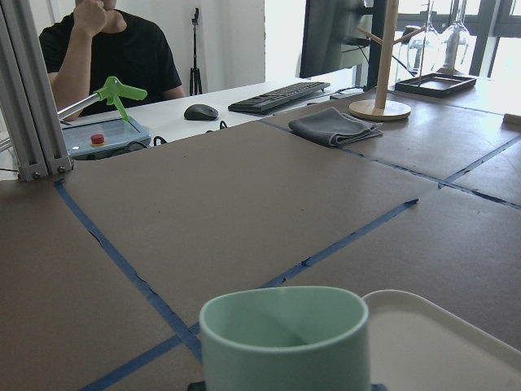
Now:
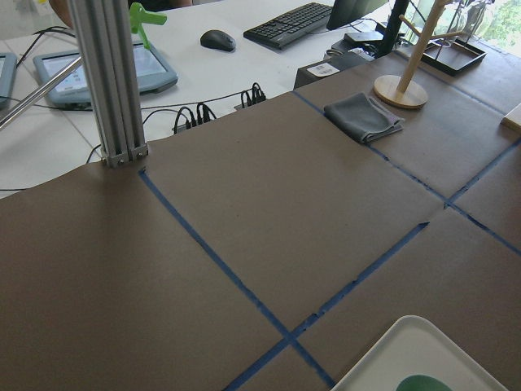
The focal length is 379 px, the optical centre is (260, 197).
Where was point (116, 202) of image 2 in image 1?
[14, 210]
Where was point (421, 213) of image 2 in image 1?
[407, 194]
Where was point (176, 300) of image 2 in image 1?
[36, 296]
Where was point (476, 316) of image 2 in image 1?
[503, 293]
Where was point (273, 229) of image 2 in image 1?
[201, 220]
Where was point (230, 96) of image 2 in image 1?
hidden
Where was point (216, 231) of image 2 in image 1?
[125, 226]
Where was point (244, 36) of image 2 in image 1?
[229, 109]
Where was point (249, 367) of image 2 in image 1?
[108, 374]
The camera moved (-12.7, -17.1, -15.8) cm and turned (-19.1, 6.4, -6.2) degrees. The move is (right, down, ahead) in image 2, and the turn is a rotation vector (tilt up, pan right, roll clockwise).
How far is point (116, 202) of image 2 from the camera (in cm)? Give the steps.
Match in image 1: (14, 210)
Lens distortion: small
Without the rotation = (14, 210) rotated by (19.1, -6.4, 6.2) degrees = (-62, 41)
Shift in x = -62 - 116 = -178 px
Pixels from centre = -62 - 260 = -322 px
Depth = (focal length * move right - pixels from centre * move ahead) / shift = (379 * (-12.7) - (-322) * (-15.8)) / (-178) = (-4813.3 - 5087.6) / (-178) = -9900.9 / (-178) = 55.6 cm
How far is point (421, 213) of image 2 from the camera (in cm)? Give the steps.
Match in image 1: (407, 194)
Lens distortion: small
Without the rotation = (407, 194) rotated by (19.1, -6.4, 6.2) degrees = (373, 80)
Shift in y = 80 - 213 = -133 px
Pixels from centre = 80 - 197 = -117 px
Depth = (focal length * move down - pixels from centre * move ahead) / shift = (379 * (-17.1) - (-117) * (-15.8)) / (-133) = (-6480.9 - 1848.6) / (-133) = -8329.5 / (-133) = 62.6 cm
